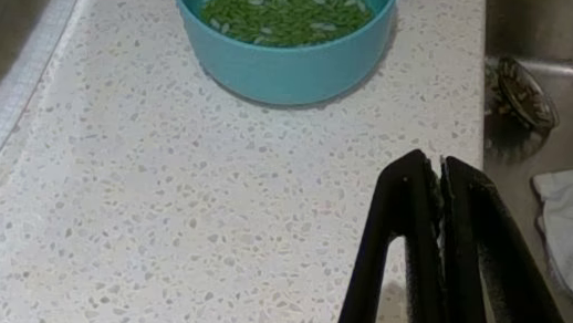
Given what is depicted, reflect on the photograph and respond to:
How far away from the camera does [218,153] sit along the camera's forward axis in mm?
341

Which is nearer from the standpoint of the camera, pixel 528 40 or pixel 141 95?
pixel 141 95

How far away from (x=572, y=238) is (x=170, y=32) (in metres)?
0.327

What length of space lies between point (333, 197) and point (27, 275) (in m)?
0.133

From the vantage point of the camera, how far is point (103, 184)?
333 millimetres

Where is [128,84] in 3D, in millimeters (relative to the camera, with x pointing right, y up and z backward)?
(-76, 37, -365)

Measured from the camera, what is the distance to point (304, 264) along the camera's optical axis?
0.304 meters

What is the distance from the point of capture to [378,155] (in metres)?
0.336

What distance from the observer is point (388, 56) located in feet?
1.214

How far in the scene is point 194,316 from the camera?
0.293 m

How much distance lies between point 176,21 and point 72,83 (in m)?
0.063

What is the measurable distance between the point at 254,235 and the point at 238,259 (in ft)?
0.045

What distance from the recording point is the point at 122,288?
0.303 metres

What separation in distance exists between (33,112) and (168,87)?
0.064 m

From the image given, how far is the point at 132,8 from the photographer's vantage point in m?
0.393

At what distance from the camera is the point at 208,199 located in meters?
0.327

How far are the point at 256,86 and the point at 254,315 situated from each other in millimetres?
106

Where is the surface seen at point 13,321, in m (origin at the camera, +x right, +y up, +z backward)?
(-0.109, -0.065, -0.296)

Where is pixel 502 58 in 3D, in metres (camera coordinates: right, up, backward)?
(0.187, 0.089, -0.610)

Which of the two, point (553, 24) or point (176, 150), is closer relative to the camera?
point (176, 150)
